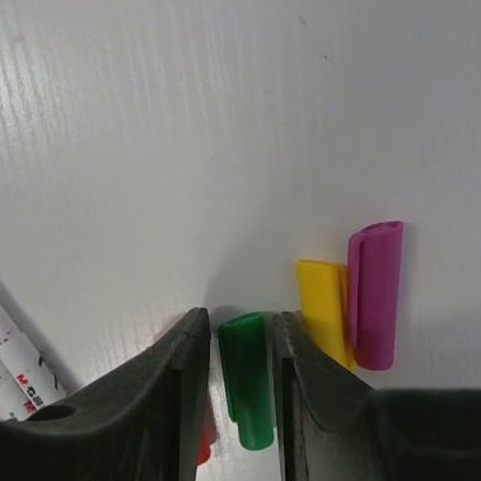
<question>Suppose this picture is shown in a mirrored, selfie-style preview. Does the yellow cap seen at 322,279 appear on the right or left side of the green cap seen at 243,351?
a: left b: right</question>
<answer>a</answer>
<question>If you edit the photo so the yellow cap seen at 322,279 and the green cap seen at 243,351 trade places, would the yellow cap seen at 322,279 then be on the left or right of the green cap seen at 243,351?
a: left b: right</question>
<answer>a</answer>
<question>Which side of centre, right or left, is the only one the magenta cap seen at 373,253 is present in?
a: right b: left</question>
<answer>a</answer>
